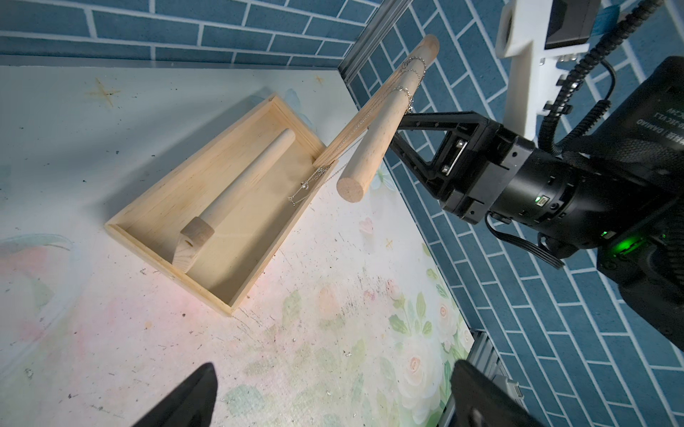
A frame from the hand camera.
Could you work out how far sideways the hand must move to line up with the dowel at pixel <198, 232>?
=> 9.7 cm to the left.
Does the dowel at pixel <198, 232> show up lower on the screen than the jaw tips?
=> No.
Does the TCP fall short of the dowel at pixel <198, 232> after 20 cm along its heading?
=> No.
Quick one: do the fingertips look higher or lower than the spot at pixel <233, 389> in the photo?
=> Higher.
